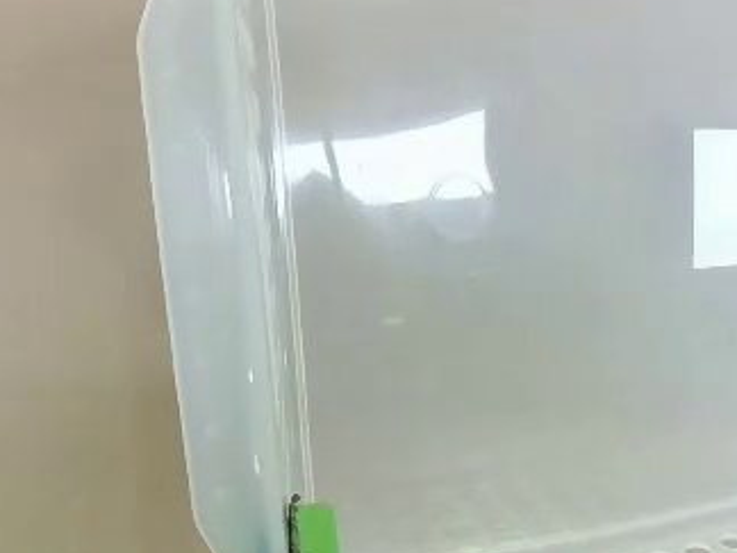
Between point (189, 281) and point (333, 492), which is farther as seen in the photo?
point (333, 492)

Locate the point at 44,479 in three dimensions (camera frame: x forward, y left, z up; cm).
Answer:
(24.3, 10.2, -6.5)

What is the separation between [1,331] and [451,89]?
0.15 m

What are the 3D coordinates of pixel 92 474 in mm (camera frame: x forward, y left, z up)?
(242, 85, -62)

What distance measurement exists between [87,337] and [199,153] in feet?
0.47

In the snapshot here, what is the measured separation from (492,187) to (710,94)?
6.9 cm

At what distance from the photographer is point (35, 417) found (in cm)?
23.8

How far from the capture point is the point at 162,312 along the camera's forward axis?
0.23 meters

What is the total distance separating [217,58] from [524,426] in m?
0.15

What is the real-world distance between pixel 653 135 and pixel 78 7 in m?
0.16

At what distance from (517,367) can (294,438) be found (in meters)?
0.06

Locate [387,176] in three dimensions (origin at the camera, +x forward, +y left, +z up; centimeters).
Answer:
(21.0, -0.5, 2.5)

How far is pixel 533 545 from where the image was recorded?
23.6cm

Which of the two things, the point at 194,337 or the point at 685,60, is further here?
the point at 685,60

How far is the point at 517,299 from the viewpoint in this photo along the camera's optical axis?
221 millimetres

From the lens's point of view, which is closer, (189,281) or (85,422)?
(189,281)

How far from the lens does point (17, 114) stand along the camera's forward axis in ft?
0.71

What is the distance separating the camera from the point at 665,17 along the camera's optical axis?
0.681 feet

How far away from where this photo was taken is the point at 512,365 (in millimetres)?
225

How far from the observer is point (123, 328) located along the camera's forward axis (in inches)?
9.11

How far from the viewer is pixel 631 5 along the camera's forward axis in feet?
0.68
